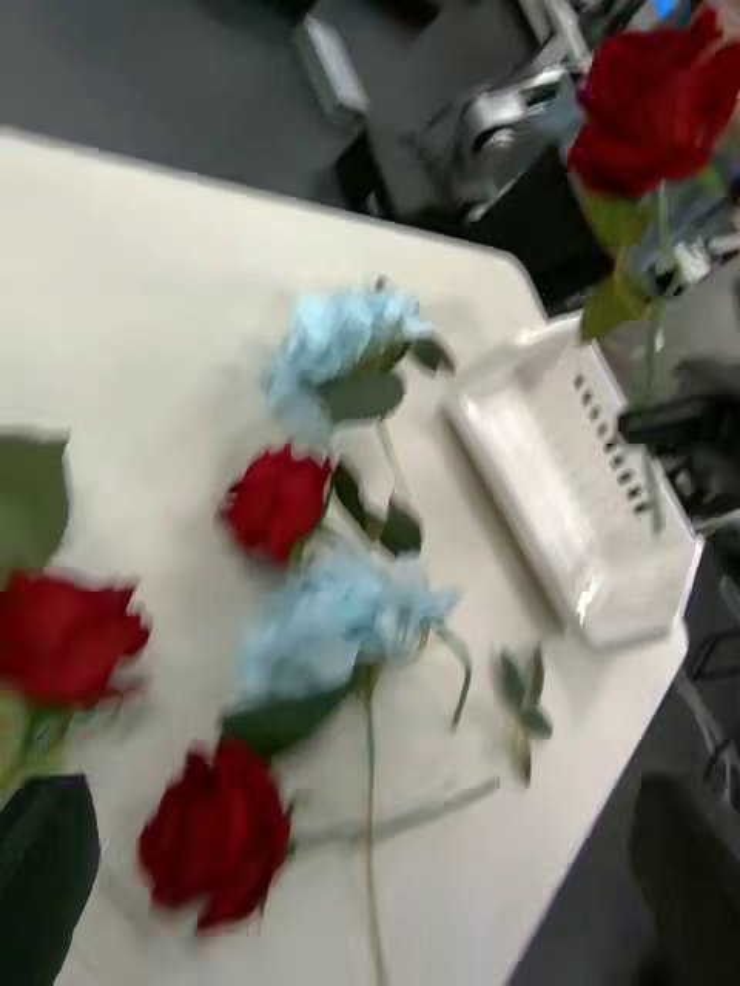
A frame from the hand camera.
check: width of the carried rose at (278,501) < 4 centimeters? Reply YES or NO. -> NO.
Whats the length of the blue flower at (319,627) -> Around 13.2 centimeters.
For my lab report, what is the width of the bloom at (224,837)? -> Around 6.9 centimeters.
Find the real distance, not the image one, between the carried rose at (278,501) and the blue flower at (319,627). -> Around 8.6 centimeters.
